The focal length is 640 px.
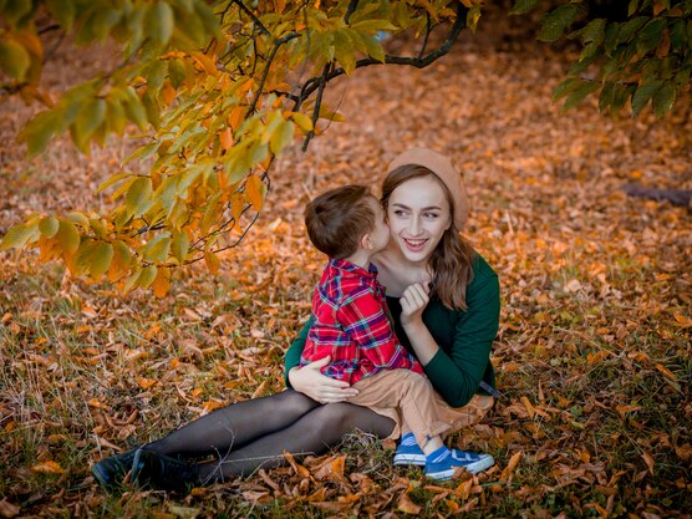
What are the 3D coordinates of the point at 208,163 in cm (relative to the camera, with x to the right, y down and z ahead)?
(-48, -33, 222)

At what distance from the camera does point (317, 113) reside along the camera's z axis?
2.98 meters

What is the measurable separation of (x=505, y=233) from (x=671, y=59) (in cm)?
351

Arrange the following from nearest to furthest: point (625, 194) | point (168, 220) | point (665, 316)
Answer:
point (168, 220), point (665, 316), point (625, 194)

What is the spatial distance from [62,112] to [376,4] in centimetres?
135

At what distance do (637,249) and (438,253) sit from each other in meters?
3.12

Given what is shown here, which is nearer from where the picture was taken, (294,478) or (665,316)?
(294,478)

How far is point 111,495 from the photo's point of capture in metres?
2.86

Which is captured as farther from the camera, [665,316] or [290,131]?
[665,316]

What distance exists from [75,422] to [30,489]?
1.94 ft

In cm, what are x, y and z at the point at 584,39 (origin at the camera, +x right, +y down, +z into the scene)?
(102, -95, 277)

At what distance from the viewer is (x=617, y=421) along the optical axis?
3.49m

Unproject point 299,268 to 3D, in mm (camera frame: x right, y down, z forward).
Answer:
(-399, 74, 5485)

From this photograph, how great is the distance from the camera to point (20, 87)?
1888 millimetres

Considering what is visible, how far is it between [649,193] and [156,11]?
6.44 meters

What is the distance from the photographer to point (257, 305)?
4956 mm

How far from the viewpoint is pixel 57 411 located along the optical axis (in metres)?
3.62

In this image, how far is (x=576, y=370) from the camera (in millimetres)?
3974

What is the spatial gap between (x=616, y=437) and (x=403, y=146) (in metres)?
6.03

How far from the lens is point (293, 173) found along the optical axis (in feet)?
25.9

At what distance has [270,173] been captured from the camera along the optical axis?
7993 mm

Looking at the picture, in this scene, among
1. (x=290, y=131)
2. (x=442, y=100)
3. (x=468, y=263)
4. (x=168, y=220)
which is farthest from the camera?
(x=442, y=100)

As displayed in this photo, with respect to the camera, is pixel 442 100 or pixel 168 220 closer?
pixel 168 220
